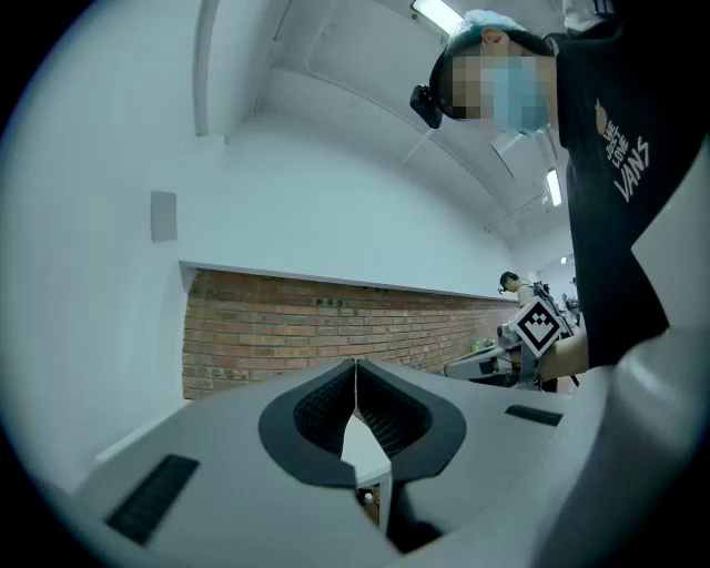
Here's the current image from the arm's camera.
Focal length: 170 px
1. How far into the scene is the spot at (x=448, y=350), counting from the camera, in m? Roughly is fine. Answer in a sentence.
From where the picture was taken, the spot at (x=448, y=350) is about 1.4 m away.
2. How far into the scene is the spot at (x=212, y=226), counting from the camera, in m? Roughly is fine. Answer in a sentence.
From where the picture was taken, the spot at (x=212, y=226) is about 0.7 m away.
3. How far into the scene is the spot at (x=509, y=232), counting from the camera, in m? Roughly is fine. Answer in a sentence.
From where the picture was taken, the spot at (x=509, y=232) is about 3.2 m away.
